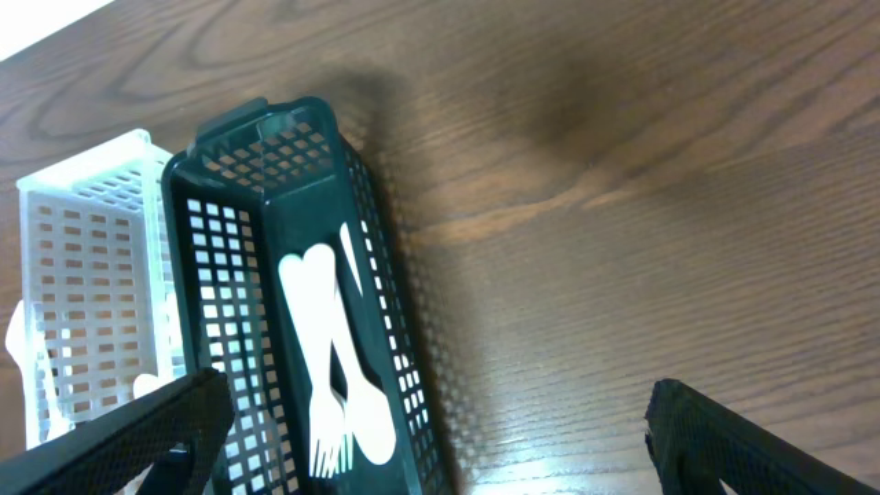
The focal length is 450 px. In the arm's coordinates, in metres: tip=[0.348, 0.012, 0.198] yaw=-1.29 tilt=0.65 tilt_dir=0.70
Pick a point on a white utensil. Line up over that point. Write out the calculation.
White utensil: pixel (307, 274)
Going straight down, the gripper lands at: (531, 346)
Offset right in the image ≈ -0.158 m
Offset up in the image ≈ 0.049 m
Image right, in the arm's axes = (cos(yaw), sin(yaw)) = (cos(-1.29), sin(-1.29)) = (0.277, -0.961)
Image up, in the arm's axes = (-sin(yaw), cos(yaw)) = (0.961, 0.277)
Move = offset right × image right + offset up × image up = -0.158 × (0.277, -0.961) + 0.049 × (0.961, 0.277) = (0.003, 0.165) m
Target = tip + move = (0.348, 0.012) + (0.003, 0.165) = (0.351, 0.177) m
Distance to move = √(0.003² + 0.165²) = 0.165 m
Lined up before the move (within 0.02 m)? 0.165 ≥ 0.02, so no
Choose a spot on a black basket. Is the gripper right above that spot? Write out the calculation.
Black basket: pixel (267, 183)
Going straight down, the gripper lands at: (531, 346)
Offset right in the image ≈ -0.187 m
Offset up in the image ≈ 0.116 m
Image right, in the arm's axes = (cos(yaw), sin(yaw)) = (cos(-1.29), sin(-1.29)) = (0.277, -0.961)
Image up, in the arm's axes = (-sin(yaw), cos(yaw)) = (0.961, 0.277)
Move = offset right × image right + offset up × image up = -0.187 × (0.277, -0.961) + 0.116 × (0.961, 0.277) = (0.060, 0.212) m
Target = tip + move = (0.348, 0.012) + (0.060, 0.212) = (0.408, 0.224) m
Distance to move = √(0.060² + 0.212²) = 0.220 m
Lined up (within 0.02 m)? 0.220 ≥ 0.02, so no
